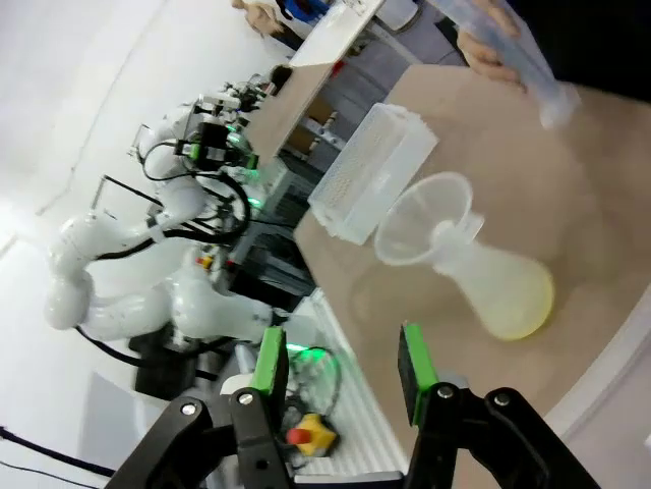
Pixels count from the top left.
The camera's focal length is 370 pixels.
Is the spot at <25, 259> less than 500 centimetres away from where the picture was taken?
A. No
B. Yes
B
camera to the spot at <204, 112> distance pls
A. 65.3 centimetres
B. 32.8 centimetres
A
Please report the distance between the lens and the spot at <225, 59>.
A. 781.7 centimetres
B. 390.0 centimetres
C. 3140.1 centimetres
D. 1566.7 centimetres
B
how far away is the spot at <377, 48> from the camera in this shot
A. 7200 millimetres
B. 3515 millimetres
B
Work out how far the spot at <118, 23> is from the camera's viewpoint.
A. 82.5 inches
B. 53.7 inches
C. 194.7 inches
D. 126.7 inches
D
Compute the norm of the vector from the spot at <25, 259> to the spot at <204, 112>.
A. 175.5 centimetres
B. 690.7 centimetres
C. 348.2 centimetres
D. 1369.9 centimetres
C
